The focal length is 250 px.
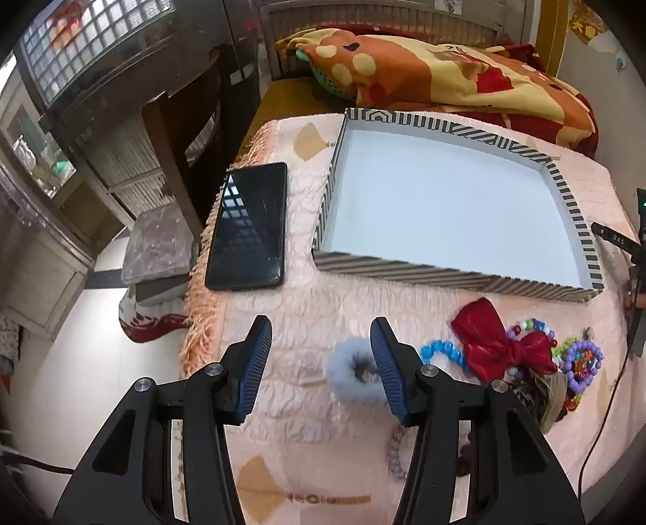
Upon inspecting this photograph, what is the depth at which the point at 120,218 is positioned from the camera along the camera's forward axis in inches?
35.03

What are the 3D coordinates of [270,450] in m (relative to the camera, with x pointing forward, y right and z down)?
(0.146, -0.037, 0.139)

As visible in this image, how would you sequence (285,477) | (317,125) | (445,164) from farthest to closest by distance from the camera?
(317,125) > (445,164) > (285,477)

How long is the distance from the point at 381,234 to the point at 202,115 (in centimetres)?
35.2

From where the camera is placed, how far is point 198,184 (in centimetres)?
36.8

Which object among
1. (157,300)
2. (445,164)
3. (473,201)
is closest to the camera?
(473,201)

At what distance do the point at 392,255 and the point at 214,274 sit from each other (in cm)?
16.3

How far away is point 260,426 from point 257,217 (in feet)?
0.625

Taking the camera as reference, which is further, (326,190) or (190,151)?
(190,151)

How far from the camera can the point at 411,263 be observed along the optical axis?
6.63 inches

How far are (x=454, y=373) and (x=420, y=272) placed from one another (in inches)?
3.42

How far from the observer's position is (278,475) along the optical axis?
0.442ft

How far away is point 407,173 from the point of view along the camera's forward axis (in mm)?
261

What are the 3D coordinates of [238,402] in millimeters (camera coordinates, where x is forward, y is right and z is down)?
(67, -26, 44)

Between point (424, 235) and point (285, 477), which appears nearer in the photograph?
point (285, 477)

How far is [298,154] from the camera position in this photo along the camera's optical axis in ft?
0.961

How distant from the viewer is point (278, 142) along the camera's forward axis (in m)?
0.300

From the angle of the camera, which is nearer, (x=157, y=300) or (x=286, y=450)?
(x=286, y=450)

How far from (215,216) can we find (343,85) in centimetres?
25.7

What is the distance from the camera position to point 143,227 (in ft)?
2.092

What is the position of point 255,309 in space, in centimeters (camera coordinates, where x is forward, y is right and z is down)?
(20.2, -5.4, 3.8)

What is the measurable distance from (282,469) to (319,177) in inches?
11.26

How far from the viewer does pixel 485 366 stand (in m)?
0.142
